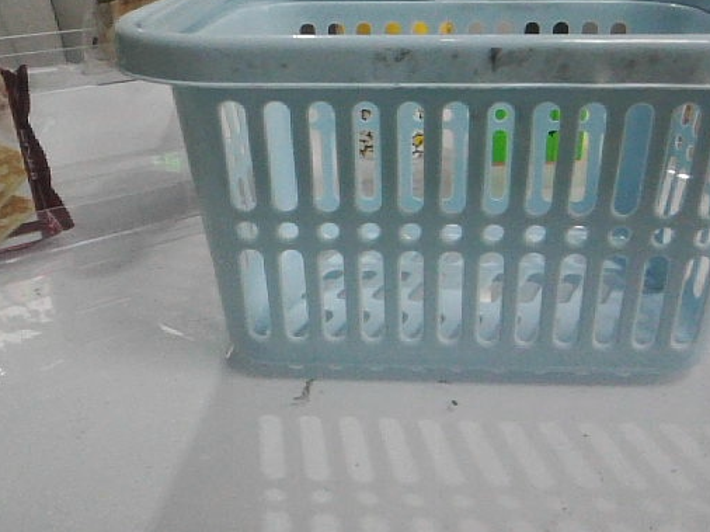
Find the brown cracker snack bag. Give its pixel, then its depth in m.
(10, 194), 0.471 m
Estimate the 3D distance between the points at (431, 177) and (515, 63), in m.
0.068
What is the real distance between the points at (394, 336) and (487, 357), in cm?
4.8
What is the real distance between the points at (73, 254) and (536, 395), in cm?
33.8
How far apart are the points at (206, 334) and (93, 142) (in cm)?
39.7
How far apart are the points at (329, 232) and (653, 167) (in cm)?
14.8
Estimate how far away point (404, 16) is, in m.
0.467
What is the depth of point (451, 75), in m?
0.263
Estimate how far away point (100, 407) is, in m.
0.343
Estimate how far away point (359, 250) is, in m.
0.324
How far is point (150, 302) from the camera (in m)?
0.433
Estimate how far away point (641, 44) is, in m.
0.258
